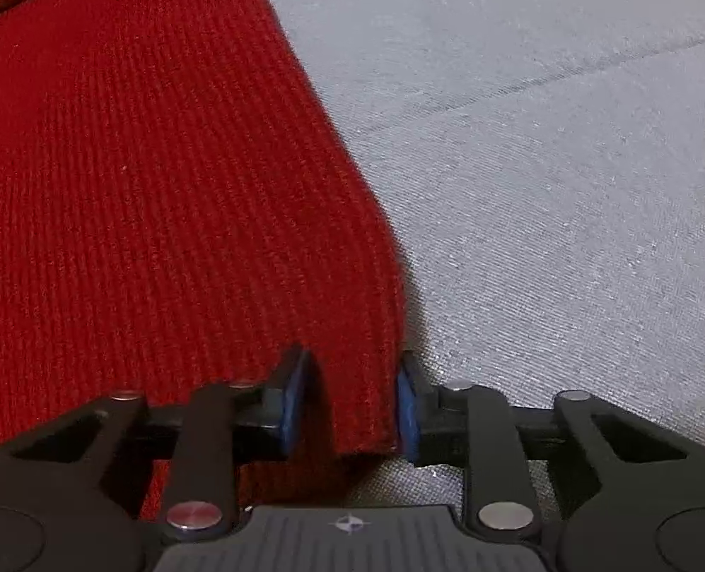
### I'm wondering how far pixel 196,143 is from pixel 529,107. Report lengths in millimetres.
129 mm.

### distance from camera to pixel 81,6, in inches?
10.0 in.

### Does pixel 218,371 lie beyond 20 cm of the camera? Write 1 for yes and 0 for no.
0

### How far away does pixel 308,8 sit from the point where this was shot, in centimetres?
23.3 cm.

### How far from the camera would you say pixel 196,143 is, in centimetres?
17.8 cm.

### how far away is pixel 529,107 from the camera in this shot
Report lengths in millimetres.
194 mm.

